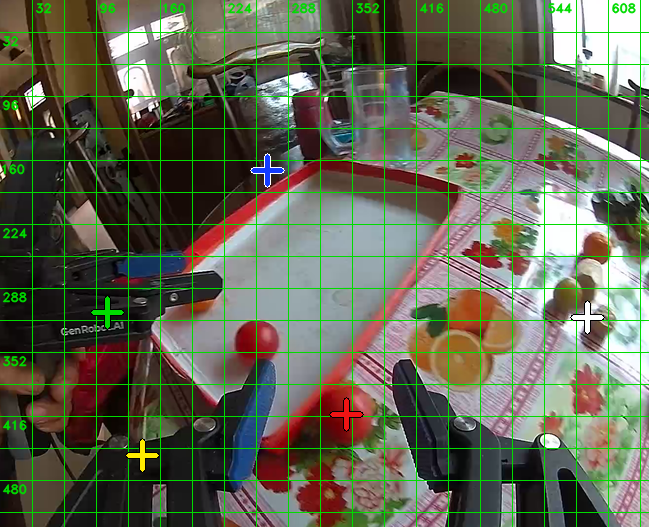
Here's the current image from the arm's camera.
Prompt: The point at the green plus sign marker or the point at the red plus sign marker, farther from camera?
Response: The point at the red plus sign marker.

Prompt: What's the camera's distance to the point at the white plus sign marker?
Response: Approximately 17.7 cm.

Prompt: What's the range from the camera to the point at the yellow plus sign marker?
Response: Approximately 5.8 cm.

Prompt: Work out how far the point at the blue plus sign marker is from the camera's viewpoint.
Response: Approximately 57.5 cm.

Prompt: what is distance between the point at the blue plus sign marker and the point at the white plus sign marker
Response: Approximately 56.3 cm.

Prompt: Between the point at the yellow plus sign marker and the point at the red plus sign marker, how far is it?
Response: Approximately 11.4 cm.

